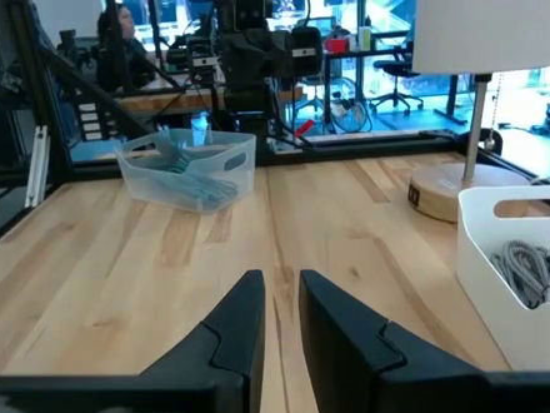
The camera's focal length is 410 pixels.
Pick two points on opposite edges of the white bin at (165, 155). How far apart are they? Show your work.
Actual size ≈ 19.8 cm
Opposite edges: (120, 165), (253, 174)
Apparent size = √((253 − 120)² + (174 − 165)²) = 133 px
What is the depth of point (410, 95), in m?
4.523
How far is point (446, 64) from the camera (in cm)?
42.5
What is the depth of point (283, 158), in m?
0.737
